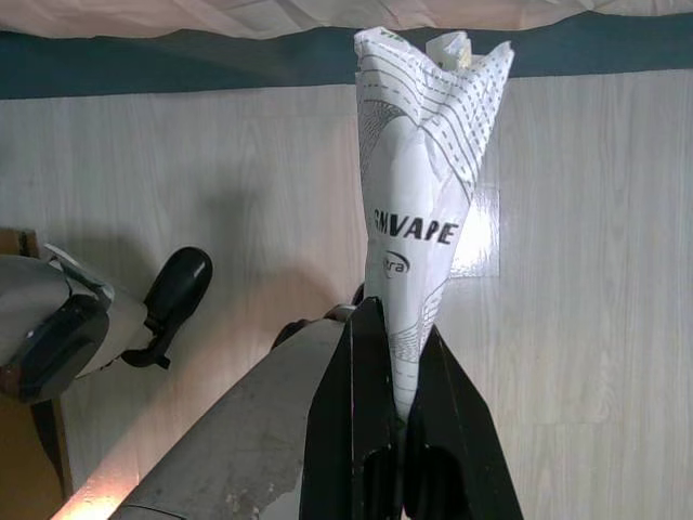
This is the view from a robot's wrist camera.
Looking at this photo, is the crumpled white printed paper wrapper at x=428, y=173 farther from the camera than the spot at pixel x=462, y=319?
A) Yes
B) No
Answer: B)
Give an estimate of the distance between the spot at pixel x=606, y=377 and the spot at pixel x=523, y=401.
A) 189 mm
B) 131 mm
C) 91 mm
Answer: B)
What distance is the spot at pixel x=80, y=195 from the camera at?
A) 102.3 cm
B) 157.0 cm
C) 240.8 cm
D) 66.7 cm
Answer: D)
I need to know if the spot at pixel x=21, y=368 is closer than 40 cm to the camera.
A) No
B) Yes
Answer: B)
